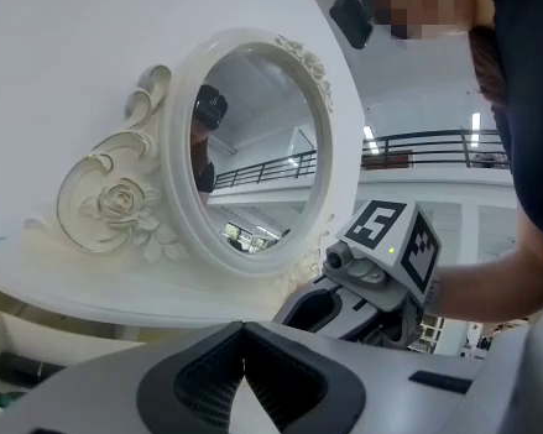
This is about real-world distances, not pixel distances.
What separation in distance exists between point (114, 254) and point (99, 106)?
0.795 feet

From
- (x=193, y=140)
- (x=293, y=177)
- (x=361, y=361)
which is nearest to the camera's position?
(x=361, y=361)

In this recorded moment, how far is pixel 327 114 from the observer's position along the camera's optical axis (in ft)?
1.982

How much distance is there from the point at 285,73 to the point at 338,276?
1.986ft

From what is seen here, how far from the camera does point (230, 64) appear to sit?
35.5 centimetres

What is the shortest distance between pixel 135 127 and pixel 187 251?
213mm

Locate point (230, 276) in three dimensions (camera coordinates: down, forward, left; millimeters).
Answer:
(119, 353, 80)

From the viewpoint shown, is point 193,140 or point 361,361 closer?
point 361,361

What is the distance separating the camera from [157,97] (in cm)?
23.4

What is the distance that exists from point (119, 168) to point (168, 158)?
2.93 inches

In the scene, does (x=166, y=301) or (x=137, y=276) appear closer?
(x=137, y=276)

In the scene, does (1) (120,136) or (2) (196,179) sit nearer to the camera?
(1) (120,136)

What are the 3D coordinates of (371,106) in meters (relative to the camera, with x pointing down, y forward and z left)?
(-2.479, 3.790, -2.303)

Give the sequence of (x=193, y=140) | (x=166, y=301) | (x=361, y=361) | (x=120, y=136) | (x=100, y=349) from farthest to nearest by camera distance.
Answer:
1. (x=193, y=140)
2. (x=166, y=301)
3. (x=120, y=136)
4. (x=100, y=349)
5. (x=361, y=361)

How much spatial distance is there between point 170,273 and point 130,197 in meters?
0.139

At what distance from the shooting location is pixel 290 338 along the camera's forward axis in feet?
0.248

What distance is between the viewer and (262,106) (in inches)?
18.38

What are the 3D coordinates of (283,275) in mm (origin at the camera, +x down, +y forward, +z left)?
(153, 481, -35)

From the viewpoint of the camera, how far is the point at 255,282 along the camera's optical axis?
41.1 centimetres

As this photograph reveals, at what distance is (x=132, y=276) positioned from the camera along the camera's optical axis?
0.223m

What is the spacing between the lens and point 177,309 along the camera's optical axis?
266mm

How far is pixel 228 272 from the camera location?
0.342 m

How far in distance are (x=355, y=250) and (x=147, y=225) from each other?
0.274 m
